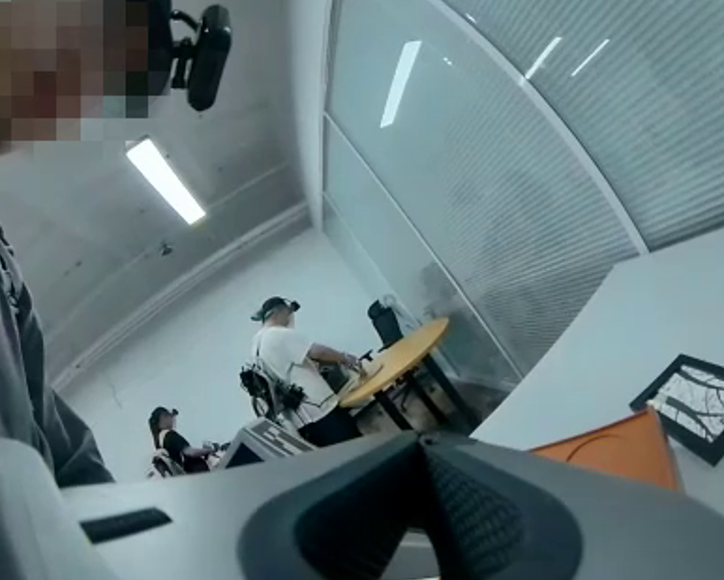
(1) Check whether the spot at (x=314, y=68) lies at a greater depth than the spot at (x=539, y=98).
Solution: yes
(2) Check whether the spot at (x=302, y=273) lies at a greater depth than the spot at (x=533, y=156).
Solution: yes
(3) Check whether the spot at (x=464, y=184) lies at a greater depth than the spot at (x=486, y=269).
Solution: no
(4) distance camera the spot at (x=601, y=62)
Use a full sentence.
Solution: The spot at (x=601, y=62) has a depth from the camera of 407 millimeters.
(5) Based on this photo, what's the distance between the spot at (x=486, y=269) and the spot at (x=314, y=68)? Use a full sentence.
Solution: The spot at (x=314, y=68) lies at a distance from the spot at (x=486, y=269) of about 1606 millimeters.
(6) need distance the spot at (x=464, y=184) to the spot at (x=302, y=273)
Use a full sentence.
Solution: The vector from the spot at (x=464, y=184) to the spot at (x=302, y=273) has a length of 3096 millimeters.
(7) Compute the norm of the vector from the spot at (x=539, y=98) to the spot at (x=533, y=156). Use a full sentence.
Solution: The segment joining the spot at (x=539, y=98) and the spot at (x=533, y=156) has a length of 188 millimeters.
